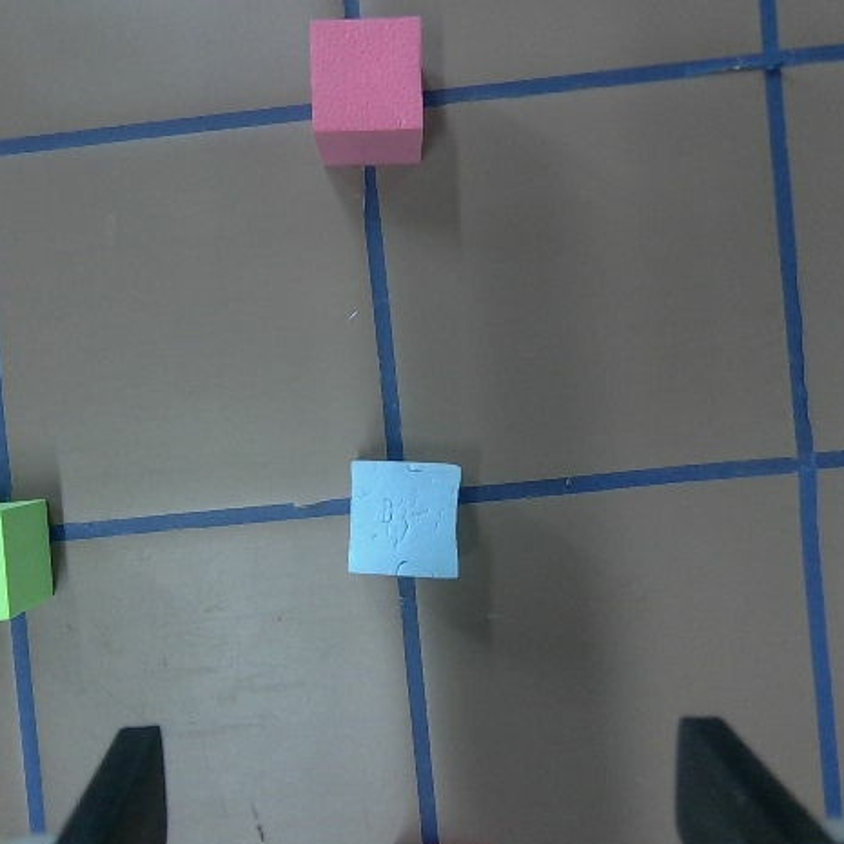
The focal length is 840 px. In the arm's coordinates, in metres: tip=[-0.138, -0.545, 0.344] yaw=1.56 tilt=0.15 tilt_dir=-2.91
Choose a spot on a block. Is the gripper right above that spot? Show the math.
Block: at (363, 58)
Going straight down, the gripper lands at: (399, 565)
Offset right in the image ≈ -0.012 m
Offset up in the image ≈ 0.268 m
Image right, in the arm's axes = (cos(yaw), sin(yaw)) = (cos(1.56), sin(1.56)) = (0.011, 1.000)
Image up, in the arm's axes = (-sin(yaw), cos(yaw)) = (-1.000, 0.011)
Move = offset right × image right + offset up × image up = -0.012 × (0.011, 1.000) + 0.268 × (-1.000, 0.011) = (-0.268, -0.009) m
New position = tip + move = (-0.138, -0.545) + (-0.268, -0.009) = (-0.406, -0.554) m
Length of the move = √((-0.268)² + (-0.009)²) = 0.268 m
Lined up (within 0.02 m)? 0.268 ≥ 0.02, so no
